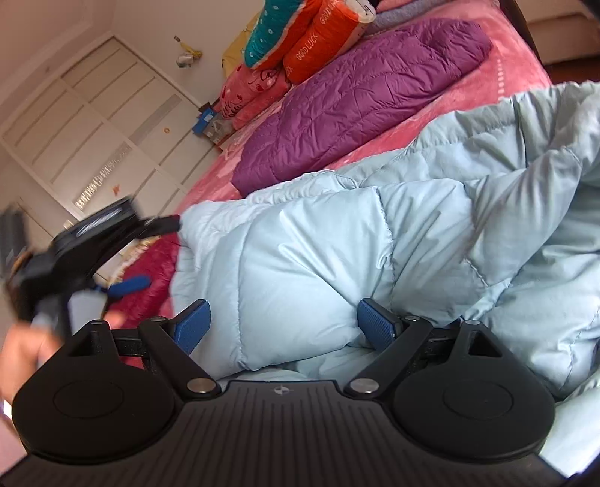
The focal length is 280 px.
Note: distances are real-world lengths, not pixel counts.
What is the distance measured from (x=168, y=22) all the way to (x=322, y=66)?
1692mm

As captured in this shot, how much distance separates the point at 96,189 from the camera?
1962mm

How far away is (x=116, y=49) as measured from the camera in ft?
6.408

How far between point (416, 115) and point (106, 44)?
10.437 ft

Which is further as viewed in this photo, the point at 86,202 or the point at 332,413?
the point at 86,202

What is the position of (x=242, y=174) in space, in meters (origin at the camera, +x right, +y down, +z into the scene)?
(-0.076, -0.109, 0.453)

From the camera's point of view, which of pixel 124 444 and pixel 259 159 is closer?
pixel 124 444

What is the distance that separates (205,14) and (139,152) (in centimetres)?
135.4

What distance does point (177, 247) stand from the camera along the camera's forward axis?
53.4 cm

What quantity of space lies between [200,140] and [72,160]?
4.263 feet

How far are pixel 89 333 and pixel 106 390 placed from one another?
3.5 centimetres

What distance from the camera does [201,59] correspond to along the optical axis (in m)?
1.951

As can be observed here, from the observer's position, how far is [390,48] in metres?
0.350

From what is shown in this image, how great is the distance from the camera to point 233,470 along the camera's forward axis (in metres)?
0.035

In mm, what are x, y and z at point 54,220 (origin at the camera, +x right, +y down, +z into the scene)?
(-2322, -193, 2031)

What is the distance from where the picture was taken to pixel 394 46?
354 mm

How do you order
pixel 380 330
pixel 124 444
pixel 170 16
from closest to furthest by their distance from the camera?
pixel 124 444 → pixel 380 330 → pixel 170 16

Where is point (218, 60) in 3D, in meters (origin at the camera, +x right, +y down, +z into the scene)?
(-0.582, -1.491, 1.913)

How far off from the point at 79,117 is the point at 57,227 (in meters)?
1.094

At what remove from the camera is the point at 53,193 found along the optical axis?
5.624ft

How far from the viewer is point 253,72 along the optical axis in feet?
4.184

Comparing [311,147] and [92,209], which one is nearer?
[311,147]

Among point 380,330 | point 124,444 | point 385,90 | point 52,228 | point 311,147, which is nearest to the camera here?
point 124,444
